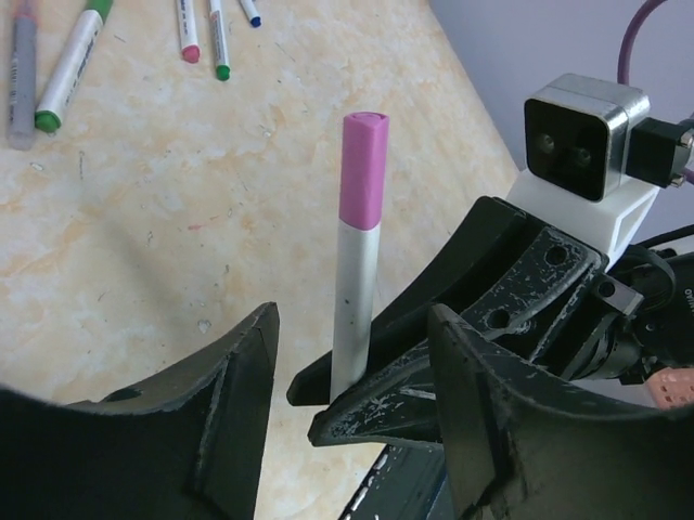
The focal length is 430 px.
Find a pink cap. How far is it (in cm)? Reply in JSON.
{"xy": [364, 129], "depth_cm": 10.6}
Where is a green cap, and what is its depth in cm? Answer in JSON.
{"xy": [47, 121], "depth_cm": 23.5}
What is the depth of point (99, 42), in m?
0.278
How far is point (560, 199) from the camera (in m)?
0.184
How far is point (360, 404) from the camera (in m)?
0.150
